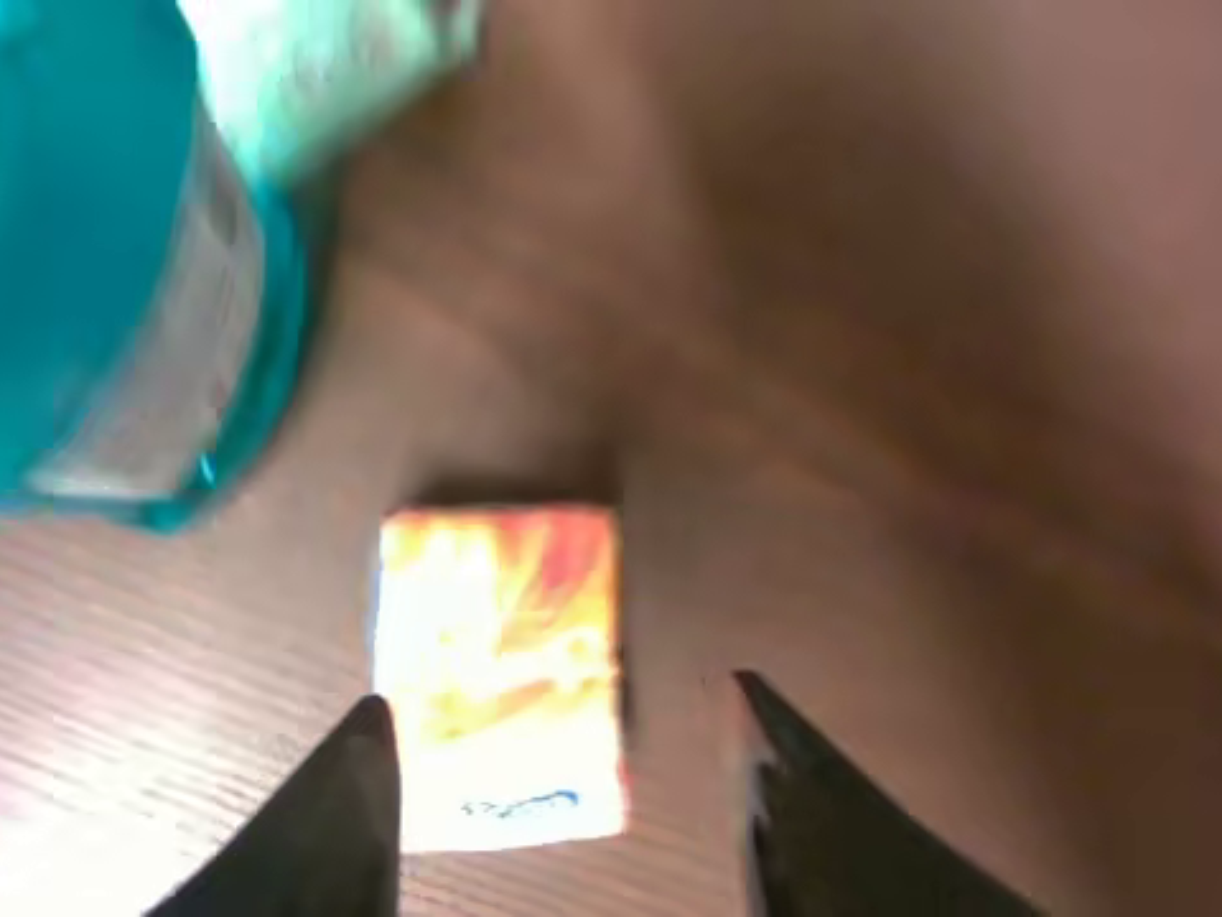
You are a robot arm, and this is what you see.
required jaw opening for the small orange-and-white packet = 0.054 m
